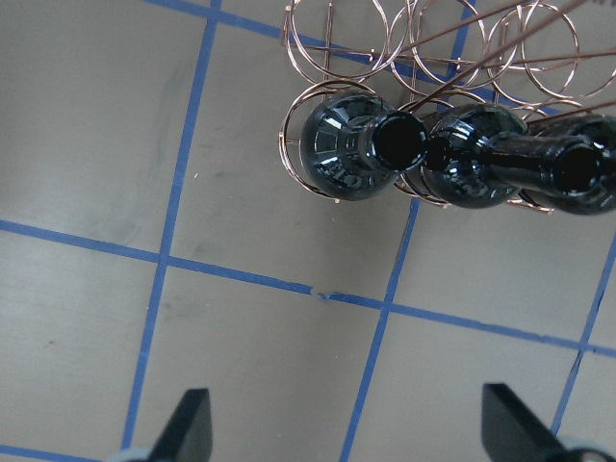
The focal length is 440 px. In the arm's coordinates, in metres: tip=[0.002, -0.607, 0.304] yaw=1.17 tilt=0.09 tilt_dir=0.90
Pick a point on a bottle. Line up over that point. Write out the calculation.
Bottle: at (377, 130)
Spot straight below the gripper: (296, 253)
Gap right in the picture ≈ 0.024 m
Gap up in the picture ≈ 0.099 m
Picture right, in the arm's axes = (cos(yaw), sin(yaw)) = (cos(1.17), sin(1.17)) = (0.390, 0.921)
Picture up, in the arm's axes = (-sin(yaw), cos(yaw)) = (-0.921, 0.390)
Move = gap right × picture right + gap up × picture up = 0.024 × (0.390, 0.921) + 0.099 × (-0.921, 0.390) = (-0.082, 0.061) m
New position = tip + move = (0.002, -0.607) + (-0.082, 0.061) = (-0.080, -0.546) m
Length of the move = √((-0.082)² + 0.061²) = 0.102 m
Lined up to begin with (within 0.02 m)? 0.102 ≥ 0.02, so no
